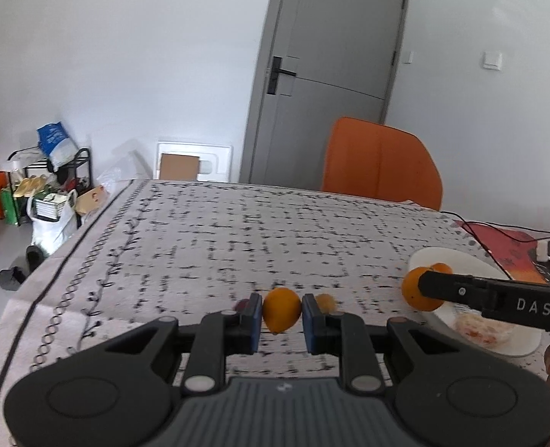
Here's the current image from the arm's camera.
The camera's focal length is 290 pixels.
sensor-to-point column 227, row 178 distance: 1.73m
range to point column 293, row 81: 1.54m
depth at point column 164, row 134: 1.58m
